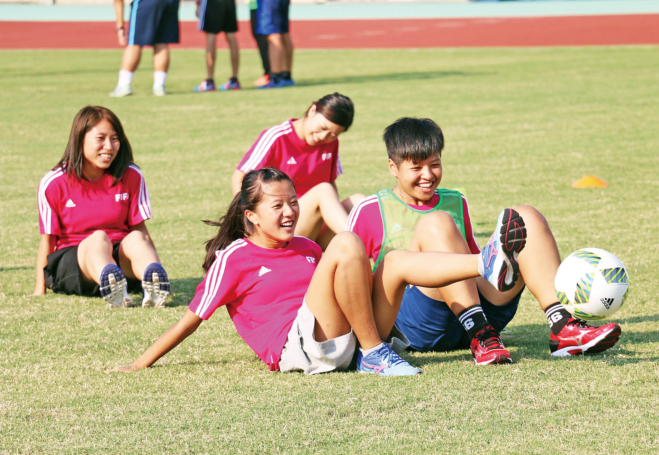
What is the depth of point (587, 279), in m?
6.266
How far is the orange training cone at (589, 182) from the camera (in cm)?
1443.0
